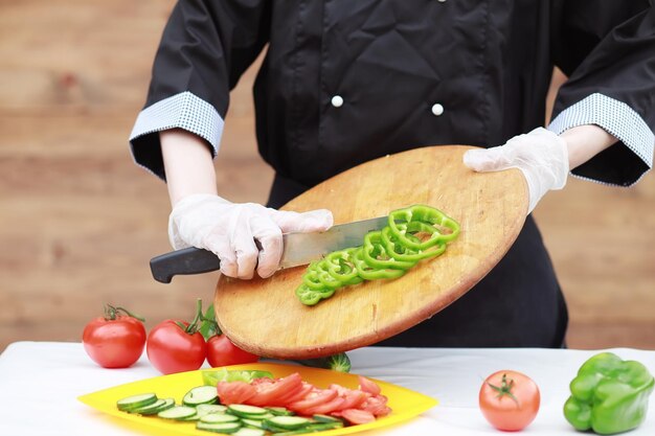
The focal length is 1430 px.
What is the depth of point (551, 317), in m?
1.941
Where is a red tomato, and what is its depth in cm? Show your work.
Position in the image: (510, 399)
Edge pixels: (488, 376), (529, 422)
Apparent span = sqrt((529 - 488)**2 + (422 - 376)**2) = 62 px
True span ~ 6.3 cm
Distance = focal length * true span / apparent span = 1430 * 6.3 / 62 = 145.3 cm
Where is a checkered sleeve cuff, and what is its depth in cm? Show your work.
Position in the image: (611, 124)
Edge pixels: (570, 106), (654, 146)
Apparent span = sqrt((654 - 570)**2 + (146 - 106)**2) = 93 px
True span ~ 11.5 cm
Distance = focal length * true span / apparent span = 1430 * 11.5 / 93 = 176.8 cm
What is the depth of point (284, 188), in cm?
196.2
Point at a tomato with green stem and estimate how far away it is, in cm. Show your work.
Position in the image: (177, 345)
Edge pixels: (153, 365), (201, 318)
Apparent span = sqrt((201 - 153)**2 + (365 - 318)**2) = 67 px
True span ~ 7.8 cm
Distance = focal length * true span / apparent span = 1430 * 7.8 / 67 = 166.5 cm
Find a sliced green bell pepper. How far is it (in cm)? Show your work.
Position in the image: (380, 253)
Edge pixels: (296, 293), (453, 220)
Apparent span = sqrt((453 - 296)**2 + (293 - 220)**2) = 173 px
True span ~ 19.1 cm
Distance = focal length * true span / apparent span = 1430 * 19.1 / 173 = 157.9 cm
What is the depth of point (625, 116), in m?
1.755
